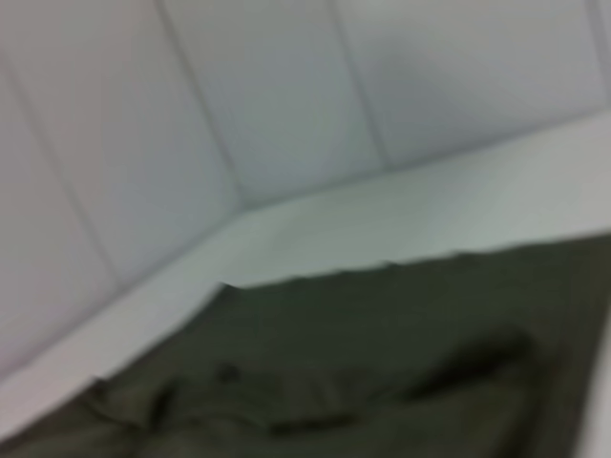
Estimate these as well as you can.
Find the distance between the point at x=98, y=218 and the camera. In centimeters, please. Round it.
106 cm

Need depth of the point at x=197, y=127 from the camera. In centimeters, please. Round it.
127 cm

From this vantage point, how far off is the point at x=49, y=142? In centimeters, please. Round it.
100 cm

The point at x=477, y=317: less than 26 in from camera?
yes

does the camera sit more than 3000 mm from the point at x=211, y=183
no

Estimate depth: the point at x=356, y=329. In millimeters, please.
539 mm

